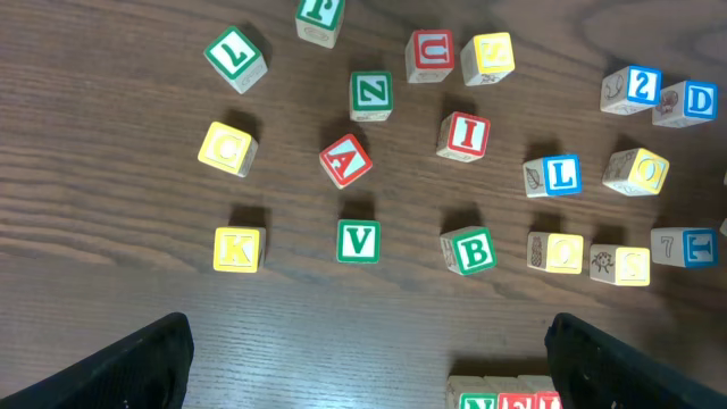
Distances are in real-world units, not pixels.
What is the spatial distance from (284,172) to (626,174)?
0.276 meters

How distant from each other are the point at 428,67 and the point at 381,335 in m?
0.212

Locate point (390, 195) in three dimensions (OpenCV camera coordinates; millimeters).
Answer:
(20, -8, 301)

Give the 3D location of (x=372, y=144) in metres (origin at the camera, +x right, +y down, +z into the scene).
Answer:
(0.005, -0.049, 0.300)

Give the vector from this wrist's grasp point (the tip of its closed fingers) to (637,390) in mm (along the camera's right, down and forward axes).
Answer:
(49, -1, -30)

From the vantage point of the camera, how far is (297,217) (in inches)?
11.49

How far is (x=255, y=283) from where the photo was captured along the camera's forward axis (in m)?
0.287

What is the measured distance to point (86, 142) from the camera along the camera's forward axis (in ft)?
0.905

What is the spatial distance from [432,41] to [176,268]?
26.0cm

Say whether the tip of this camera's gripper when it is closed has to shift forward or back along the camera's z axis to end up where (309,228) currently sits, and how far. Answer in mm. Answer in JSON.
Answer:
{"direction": "forward", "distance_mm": 198}

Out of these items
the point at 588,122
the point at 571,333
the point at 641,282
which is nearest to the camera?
the point at 571,333

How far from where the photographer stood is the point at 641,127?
328 millimetres

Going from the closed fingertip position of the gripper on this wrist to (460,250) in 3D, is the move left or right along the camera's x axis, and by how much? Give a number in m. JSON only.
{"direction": "right", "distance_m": 0.072}

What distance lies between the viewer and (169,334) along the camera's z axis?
86 millimetres

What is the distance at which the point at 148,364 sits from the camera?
7.7cm

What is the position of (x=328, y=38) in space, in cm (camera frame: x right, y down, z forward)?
(-2.8, -12.8, 28.2)

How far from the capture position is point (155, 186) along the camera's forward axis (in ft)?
0.920

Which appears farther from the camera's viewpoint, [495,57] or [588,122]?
[588,122]

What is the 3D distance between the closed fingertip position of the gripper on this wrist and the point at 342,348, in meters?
0.214

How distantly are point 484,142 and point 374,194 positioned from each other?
94 mm

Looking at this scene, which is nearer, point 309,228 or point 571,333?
point 571,333

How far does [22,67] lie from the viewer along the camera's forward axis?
0.272 meters

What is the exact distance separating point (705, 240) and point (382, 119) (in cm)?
28.2

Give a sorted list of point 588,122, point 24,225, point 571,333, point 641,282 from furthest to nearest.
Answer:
point 588,122 → point 641,282 → point 24,225 → point 571,333

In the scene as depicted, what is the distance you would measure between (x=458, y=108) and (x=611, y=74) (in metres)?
0.147

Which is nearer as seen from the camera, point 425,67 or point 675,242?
point 425,67

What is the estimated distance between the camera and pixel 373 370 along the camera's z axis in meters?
0.295
